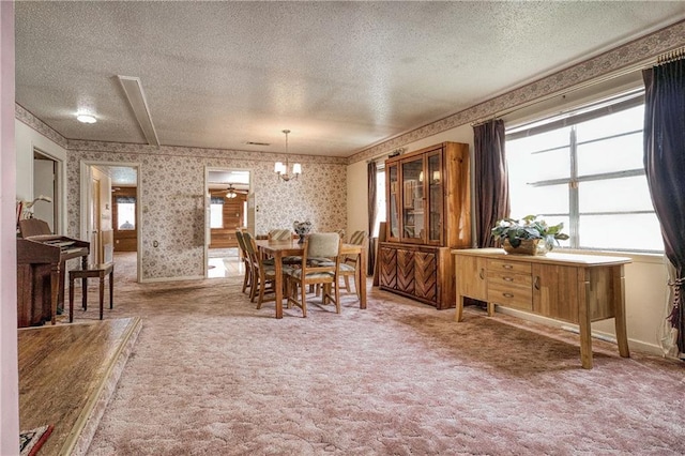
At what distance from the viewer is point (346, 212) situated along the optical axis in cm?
771

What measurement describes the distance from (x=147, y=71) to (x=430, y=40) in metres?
2.52

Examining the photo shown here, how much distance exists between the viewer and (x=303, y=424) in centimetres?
179

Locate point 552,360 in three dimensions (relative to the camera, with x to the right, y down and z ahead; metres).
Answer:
(1.53, 0.96, 2.63)

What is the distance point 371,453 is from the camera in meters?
1.56

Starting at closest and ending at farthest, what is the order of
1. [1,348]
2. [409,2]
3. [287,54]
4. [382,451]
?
[1,348]
[382,451]
[409,2]
[287,54]

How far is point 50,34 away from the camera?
2633 mm

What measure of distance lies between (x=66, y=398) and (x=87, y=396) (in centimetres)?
9

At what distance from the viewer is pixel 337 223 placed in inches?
302

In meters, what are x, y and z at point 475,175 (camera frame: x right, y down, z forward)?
(1.59, -0.63, 4.29)

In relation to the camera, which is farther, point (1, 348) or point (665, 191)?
point (665, 191)

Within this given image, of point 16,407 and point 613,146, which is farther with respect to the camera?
point 613,146

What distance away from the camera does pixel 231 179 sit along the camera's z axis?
35.2 ft

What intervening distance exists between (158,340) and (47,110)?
3.45 meters

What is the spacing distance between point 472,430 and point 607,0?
8.92 ft

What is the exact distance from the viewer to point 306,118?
482cm

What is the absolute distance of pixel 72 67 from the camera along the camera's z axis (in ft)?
10.6

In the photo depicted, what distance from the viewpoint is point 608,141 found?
3.19 metres

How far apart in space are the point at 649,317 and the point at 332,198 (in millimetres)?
5607

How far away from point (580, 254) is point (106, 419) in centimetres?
378

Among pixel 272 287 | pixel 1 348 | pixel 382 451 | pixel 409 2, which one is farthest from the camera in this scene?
pixel 272 287

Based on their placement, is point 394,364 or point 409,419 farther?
point 394,364

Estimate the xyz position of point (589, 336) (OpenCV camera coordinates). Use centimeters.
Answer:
(169, 74, 247)
